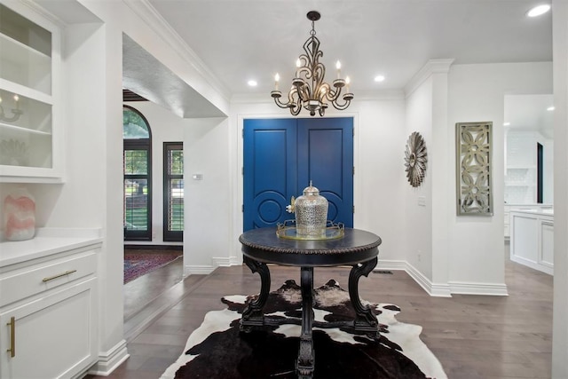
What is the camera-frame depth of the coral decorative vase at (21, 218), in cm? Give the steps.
Opposite edges: (19, 188), (19, 241)
Real size across the line of sight ≈ 30.2 cm
Apparent size = 241 − 188 = 53 px
Focal length ≈ 270 px
Distance = focal length × real size / apparent size = 270 × 30.2 / 53 = 153.8 cm
